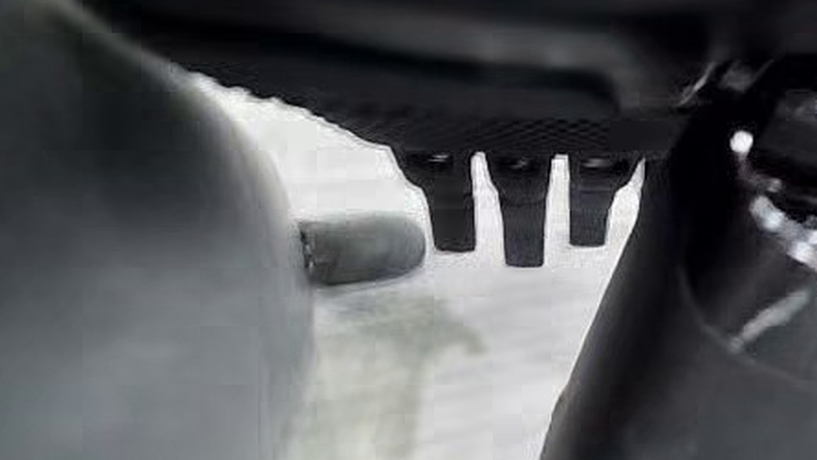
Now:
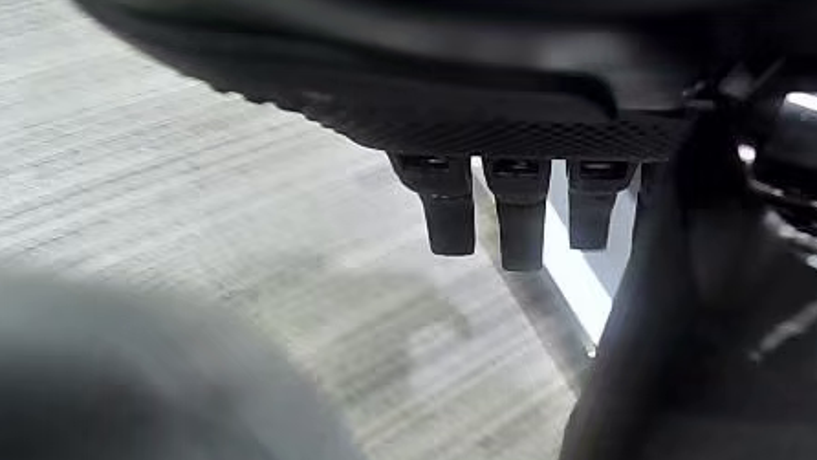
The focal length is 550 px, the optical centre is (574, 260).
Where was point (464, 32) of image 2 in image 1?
on the gripper
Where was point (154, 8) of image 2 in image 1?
on the gripper
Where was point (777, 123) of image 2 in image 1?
on the gripper
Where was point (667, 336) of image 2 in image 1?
on the gripper
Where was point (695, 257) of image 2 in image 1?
on the gripper
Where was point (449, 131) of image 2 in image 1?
on the gripper
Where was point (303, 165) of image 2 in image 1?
out of view
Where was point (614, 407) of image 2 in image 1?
on the gripper
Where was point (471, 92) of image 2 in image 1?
on the gripper
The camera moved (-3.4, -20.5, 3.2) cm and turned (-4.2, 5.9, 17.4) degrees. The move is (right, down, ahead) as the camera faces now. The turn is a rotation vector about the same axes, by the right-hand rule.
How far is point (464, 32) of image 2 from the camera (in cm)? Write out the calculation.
In image 1: it moves with the camera, so can't triangulate
Depth by eye ≈ 5.5 cm
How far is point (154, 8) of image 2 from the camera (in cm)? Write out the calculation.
In image 1: it moves with the camera, so can't triangulate
Depth by eye ≈ 5.4 cm
